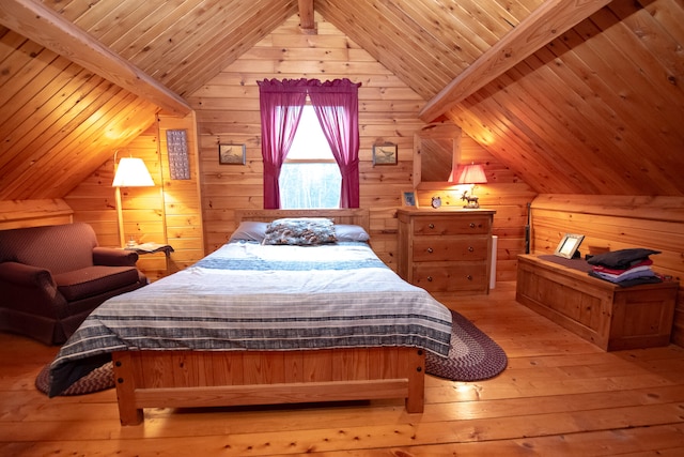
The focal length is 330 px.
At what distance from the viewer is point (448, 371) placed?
1990 millimetres

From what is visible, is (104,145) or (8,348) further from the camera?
(104,145)

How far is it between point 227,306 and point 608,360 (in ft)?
7.84

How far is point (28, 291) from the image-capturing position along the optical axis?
2.29m

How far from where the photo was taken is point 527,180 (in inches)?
146

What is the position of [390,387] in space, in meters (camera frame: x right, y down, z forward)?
(0.24, 0.78, 1.59)

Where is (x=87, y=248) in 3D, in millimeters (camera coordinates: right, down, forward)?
(-2321, 185, 2975)

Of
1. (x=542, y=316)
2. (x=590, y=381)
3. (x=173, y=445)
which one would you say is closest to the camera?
(x=173, y=445)

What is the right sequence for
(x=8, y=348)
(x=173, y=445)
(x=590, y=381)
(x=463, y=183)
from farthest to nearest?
(x=463, y=183)
(x=8, y=348)
(x=590, y=381)
(x=173, y=445)

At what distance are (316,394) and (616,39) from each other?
2.34m

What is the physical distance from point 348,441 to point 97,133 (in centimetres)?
314

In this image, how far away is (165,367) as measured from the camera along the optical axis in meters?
1.53

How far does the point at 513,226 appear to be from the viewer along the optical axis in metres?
3.85

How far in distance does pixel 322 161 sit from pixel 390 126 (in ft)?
2.76

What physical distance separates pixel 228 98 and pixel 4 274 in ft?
7.68

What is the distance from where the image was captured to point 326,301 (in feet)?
4.98

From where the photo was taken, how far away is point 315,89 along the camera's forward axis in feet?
11.2

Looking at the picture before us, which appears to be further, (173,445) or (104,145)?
(104,145)

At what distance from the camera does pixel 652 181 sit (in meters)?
2.35

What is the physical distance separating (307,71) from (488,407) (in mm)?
3300

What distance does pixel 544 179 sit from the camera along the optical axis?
3.41 m

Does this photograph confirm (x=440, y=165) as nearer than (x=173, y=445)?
No

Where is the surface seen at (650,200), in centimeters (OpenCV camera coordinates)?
(234, -21, 248)
